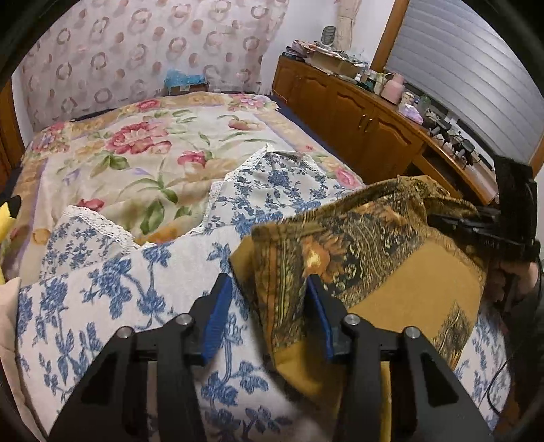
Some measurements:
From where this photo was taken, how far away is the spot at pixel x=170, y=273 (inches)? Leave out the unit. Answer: 4.7
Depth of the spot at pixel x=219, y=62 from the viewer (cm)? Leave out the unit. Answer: 129.8
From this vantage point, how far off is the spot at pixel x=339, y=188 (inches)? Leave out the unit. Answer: 24.1
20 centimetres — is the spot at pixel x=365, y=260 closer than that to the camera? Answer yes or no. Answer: Yes.
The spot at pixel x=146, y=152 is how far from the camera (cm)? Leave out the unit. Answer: 59.1
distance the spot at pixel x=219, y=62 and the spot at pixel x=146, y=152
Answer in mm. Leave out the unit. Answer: 1311
